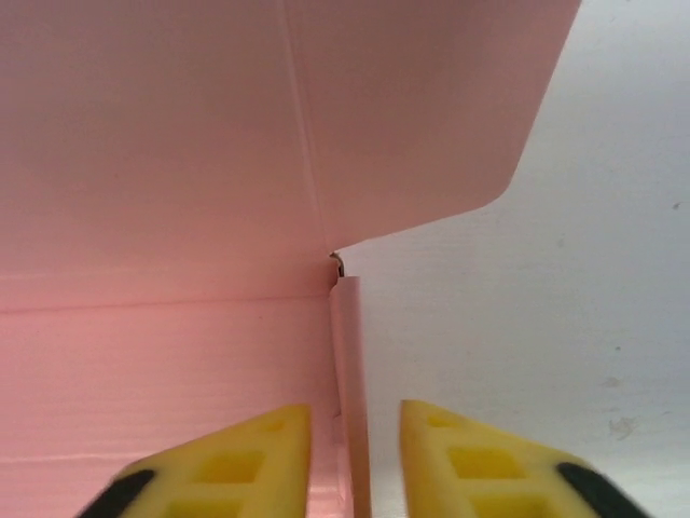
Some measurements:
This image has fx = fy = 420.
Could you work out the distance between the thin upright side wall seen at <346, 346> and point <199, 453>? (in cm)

6.3 cm

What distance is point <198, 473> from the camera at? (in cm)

6.8 cm

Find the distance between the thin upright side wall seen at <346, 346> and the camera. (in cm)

12.8 cm

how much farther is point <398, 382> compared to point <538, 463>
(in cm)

6.2 cm

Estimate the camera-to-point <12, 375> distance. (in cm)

13.0 cm

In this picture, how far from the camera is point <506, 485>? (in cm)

5.9 cm

